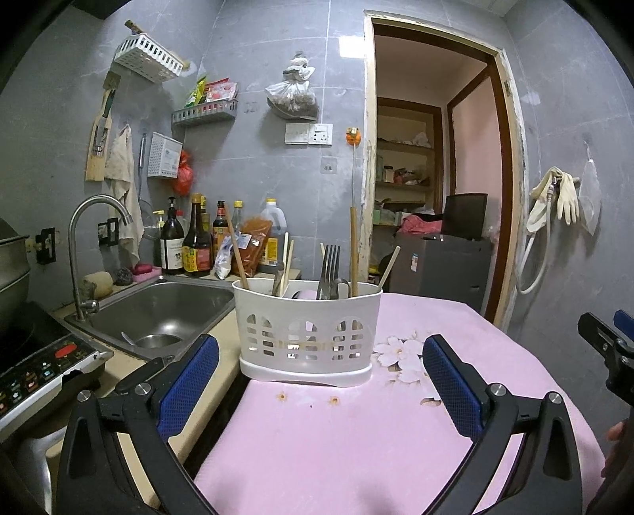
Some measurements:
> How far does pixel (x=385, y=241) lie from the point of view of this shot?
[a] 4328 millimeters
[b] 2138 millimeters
b
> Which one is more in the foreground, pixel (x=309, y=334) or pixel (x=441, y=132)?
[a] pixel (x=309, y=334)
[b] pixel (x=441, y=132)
a
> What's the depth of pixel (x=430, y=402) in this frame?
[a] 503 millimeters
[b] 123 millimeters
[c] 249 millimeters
c
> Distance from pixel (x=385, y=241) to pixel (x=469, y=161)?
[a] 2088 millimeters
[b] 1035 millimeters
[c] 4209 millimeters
b
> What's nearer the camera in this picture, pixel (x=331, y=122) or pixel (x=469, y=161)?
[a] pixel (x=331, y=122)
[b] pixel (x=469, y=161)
a
